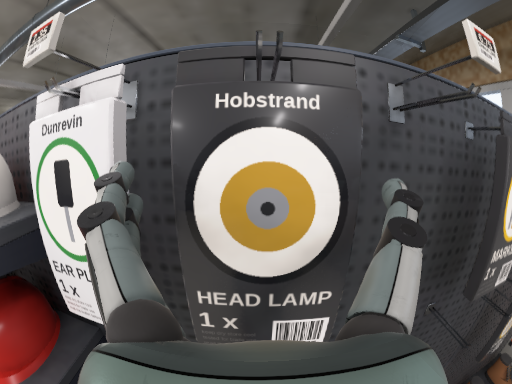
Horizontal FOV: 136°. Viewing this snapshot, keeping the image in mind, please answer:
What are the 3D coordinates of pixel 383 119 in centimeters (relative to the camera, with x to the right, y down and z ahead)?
(16.8, -9.5, 23.9)

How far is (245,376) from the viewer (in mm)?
24

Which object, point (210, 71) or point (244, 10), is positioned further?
point (244, 10)

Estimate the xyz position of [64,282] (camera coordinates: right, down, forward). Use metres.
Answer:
(-0.217, 0.102, 0.161)

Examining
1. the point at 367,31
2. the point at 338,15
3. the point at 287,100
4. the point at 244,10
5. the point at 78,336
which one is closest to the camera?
the point at 287,100

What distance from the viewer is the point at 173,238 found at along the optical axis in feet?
0.899

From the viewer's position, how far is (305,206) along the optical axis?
0.139 metres

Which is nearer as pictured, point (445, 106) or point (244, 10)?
point (445, 106)

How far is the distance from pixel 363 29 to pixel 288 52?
2.119m

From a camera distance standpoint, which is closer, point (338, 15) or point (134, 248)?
point (134, 248)

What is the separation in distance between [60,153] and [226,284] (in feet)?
0.601

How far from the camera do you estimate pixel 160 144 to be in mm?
250

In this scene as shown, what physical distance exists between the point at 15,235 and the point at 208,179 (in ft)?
1.043

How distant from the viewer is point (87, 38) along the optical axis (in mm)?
1230

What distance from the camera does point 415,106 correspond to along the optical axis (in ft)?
0.648

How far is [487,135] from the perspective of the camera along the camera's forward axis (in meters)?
0.233

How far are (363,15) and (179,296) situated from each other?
6.862 feet

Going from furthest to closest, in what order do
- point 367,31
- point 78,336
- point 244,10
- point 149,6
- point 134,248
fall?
point 367,31 > point 244,10 > point 149,6 > point 78,336 > point 134,248

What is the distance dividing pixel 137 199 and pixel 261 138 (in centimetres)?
8.8

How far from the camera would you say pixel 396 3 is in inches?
35.61

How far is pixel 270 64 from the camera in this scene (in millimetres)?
229

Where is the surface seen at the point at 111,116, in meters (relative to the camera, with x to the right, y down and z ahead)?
(-0.108, -0.056, 0.130)

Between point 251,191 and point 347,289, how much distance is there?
0.257 m
